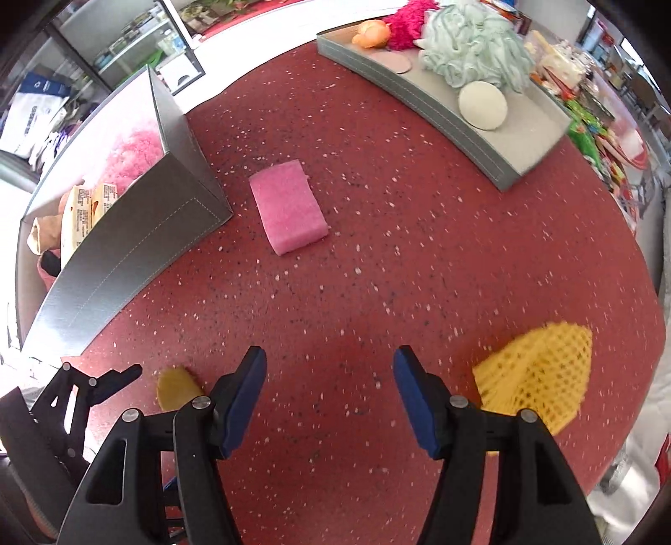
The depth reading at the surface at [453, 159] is 20 centimeters.
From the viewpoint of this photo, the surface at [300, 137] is 21 centimeters away.
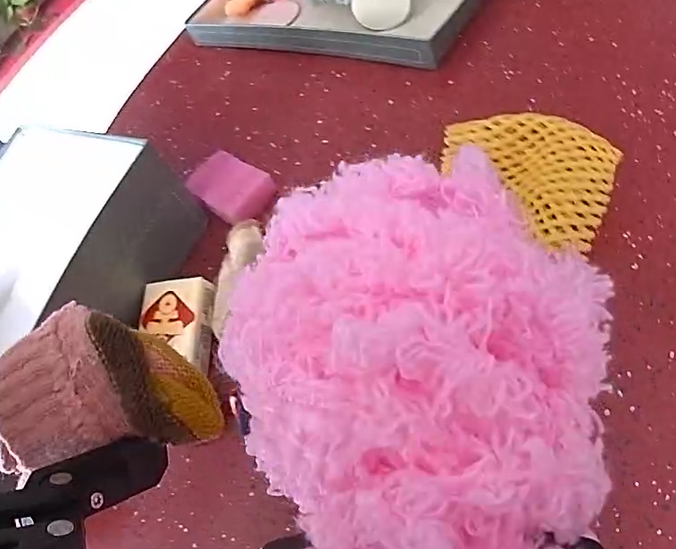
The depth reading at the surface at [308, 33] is 47 centimeters.
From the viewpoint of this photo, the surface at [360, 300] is 10 centimeters away.
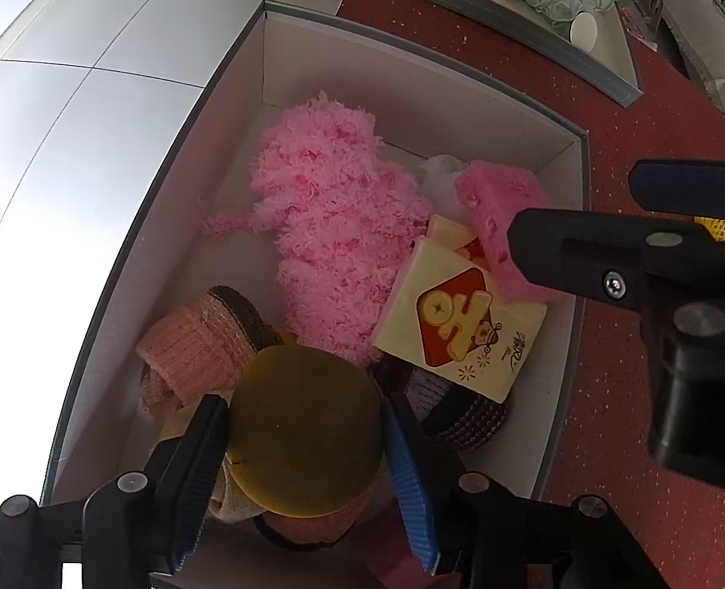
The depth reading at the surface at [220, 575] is 14 centimeters.
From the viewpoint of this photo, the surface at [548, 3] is 33 centimeters away.
